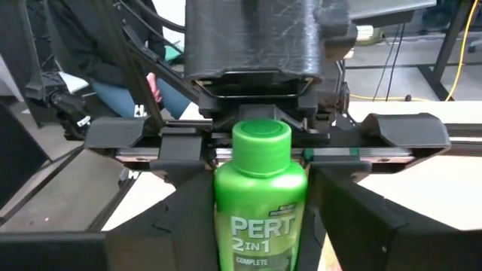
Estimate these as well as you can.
Prompt: How far is the stubby green plastic bottle at (260, 203) from me, looking through this camera? I need it in cm.
Response: 8.4cm

Prompt: Give the horizontal offset in the image from the fingertips to the stubby green plastic bottle at (260, 203). I need it in cm.
Response: left 0.5cm

